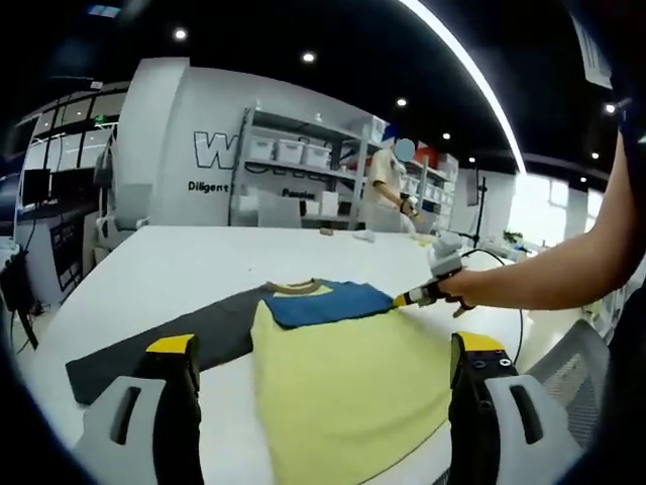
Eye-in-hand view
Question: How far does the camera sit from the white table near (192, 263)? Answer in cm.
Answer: The camera is 51.8 centimeters from the white table near (192, 263).

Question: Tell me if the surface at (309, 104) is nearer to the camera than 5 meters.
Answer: yes

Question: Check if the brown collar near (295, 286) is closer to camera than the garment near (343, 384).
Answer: no

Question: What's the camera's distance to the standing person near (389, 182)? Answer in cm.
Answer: I'd say 176.0 centimeters.

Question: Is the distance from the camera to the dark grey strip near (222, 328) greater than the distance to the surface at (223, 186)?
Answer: no

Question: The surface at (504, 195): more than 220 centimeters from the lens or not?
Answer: yes

